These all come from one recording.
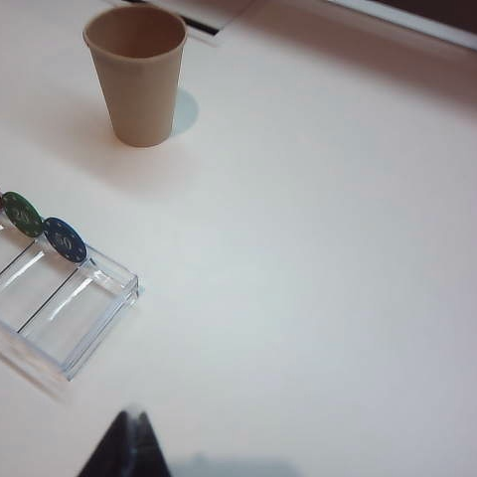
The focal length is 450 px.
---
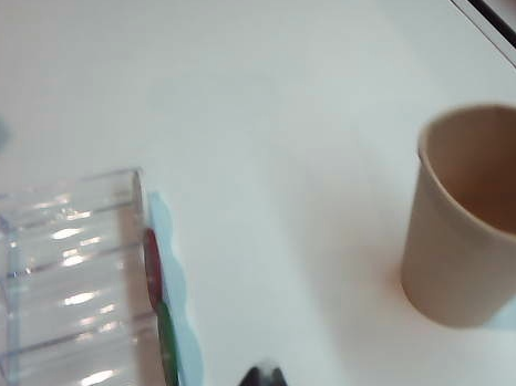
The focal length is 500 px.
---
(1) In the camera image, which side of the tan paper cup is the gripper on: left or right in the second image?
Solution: Left
